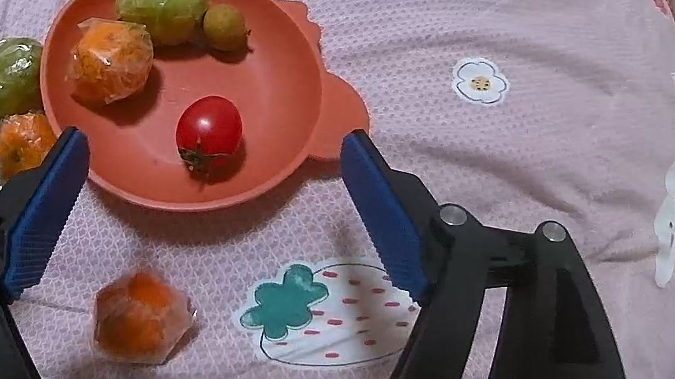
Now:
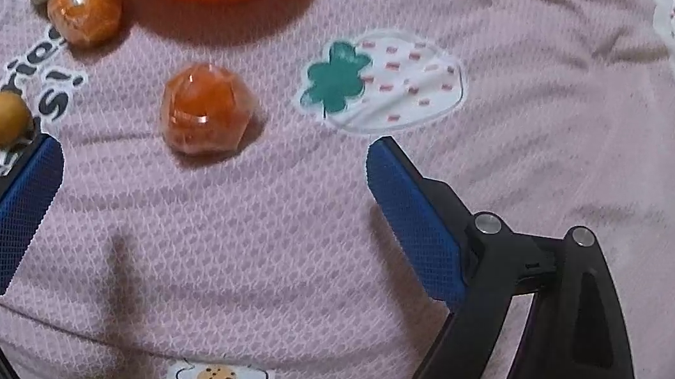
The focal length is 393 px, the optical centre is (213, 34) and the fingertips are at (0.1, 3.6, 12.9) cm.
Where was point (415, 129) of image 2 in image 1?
[350, 369]
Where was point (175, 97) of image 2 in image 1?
[102, 321]
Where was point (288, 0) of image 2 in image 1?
[253, 207]
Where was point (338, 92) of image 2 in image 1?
[282, 319]
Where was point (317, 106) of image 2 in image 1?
[255, 329]
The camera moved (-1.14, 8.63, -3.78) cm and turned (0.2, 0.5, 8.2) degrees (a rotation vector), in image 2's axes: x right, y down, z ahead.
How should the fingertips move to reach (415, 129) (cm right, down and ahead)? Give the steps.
Same point in image 1: (350, 369)
Lens distortion: too large to triangulate
Depth ≈ 14.5 cm
Right of the camera ≈ 8.4 cm
Down from the camera ≈ 4.0 cm
From the fingertips = (right, down, depth) - fingertips = (8.4, 4.0, 14.5) - (0.1, 3.6, 12.9) = (8.3, 0.4, 1.6) cm
Is that point where the fingertips would close? no
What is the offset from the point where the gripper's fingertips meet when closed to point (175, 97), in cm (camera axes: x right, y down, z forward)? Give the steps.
Same point in image 1: (102, 321)
Lens distortion: too large to triangulate
Depth ≈ 14.7 cm
Right of the camera = (x - centre x) × depth / focal length = (175 - 213) × 14.7 / 393 = -1.4 cm
Down from the camera = (y - centre y) × depth / focal length = (97 - 34) × 14.7 / 393 = 2.4 cm
From the fingertips = (right, down, depth) - fingertips = (-1.4, 2.4, 14.7) - (0.1, 3.6, 12.9) = (-1.5, -1.2, 1.8) cm
Is that point where the fingertips would close? no
